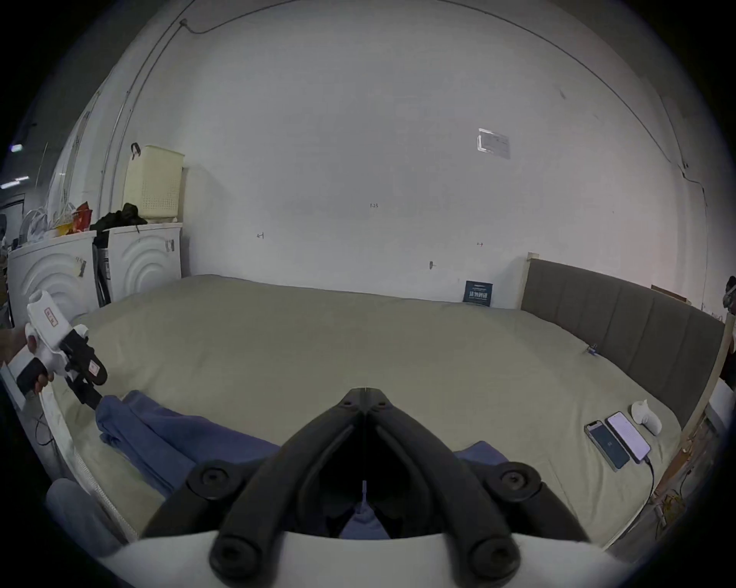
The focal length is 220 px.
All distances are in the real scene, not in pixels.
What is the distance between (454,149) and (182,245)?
6.161 feet

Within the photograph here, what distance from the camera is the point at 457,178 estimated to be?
1.02 meters

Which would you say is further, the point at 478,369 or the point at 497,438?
the point at 478,369

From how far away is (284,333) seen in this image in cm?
58.3

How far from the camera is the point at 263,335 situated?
0.55 m

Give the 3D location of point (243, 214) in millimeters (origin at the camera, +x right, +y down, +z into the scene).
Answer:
(-746, -484, 1117)

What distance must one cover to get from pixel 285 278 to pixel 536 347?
4.077 ft

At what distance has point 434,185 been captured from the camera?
103.9cm

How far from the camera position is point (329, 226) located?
1120mm

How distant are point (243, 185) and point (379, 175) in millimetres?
813

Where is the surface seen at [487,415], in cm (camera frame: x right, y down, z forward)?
(22.4, 22.8, 33.0)

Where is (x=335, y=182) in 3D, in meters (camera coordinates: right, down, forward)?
(-0.174, -0.603, 1.060)

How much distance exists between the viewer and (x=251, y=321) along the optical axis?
0.62 m

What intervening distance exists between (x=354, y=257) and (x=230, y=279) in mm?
756

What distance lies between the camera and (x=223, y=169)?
3.438ft

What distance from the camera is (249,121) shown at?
0.96 m

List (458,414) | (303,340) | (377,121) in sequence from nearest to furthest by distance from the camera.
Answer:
1. (458,414)
2. (303,340)
3. (377,121)

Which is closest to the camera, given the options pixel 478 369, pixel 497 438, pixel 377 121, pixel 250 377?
pixel 497 438

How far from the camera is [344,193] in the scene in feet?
3.52

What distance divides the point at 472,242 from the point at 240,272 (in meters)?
1.38

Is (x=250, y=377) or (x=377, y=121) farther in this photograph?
(x=377, y=121)

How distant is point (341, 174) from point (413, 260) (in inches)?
23.86
